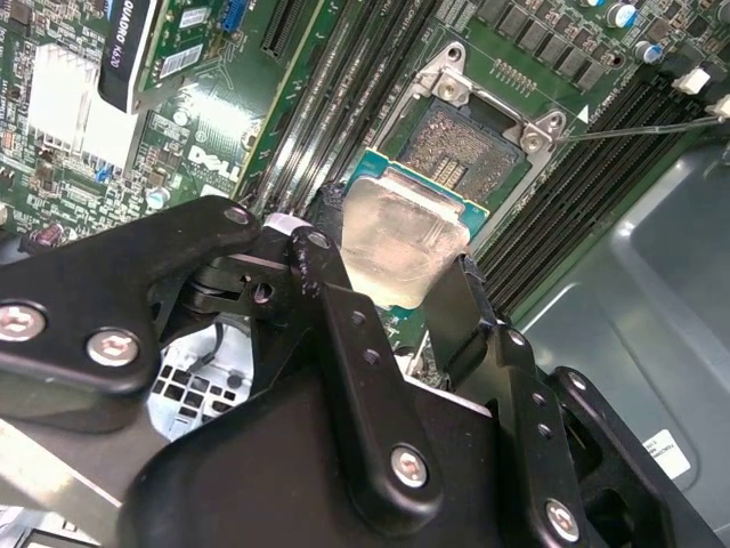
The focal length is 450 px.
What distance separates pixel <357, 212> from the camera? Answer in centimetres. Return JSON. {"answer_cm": 14.0}
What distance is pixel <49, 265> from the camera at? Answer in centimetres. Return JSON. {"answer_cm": 6.6}
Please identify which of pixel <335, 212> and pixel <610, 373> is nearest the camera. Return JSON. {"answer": "pixel <335, 212>"}
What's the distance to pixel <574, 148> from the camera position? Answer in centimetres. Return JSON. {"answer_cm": 21.1}
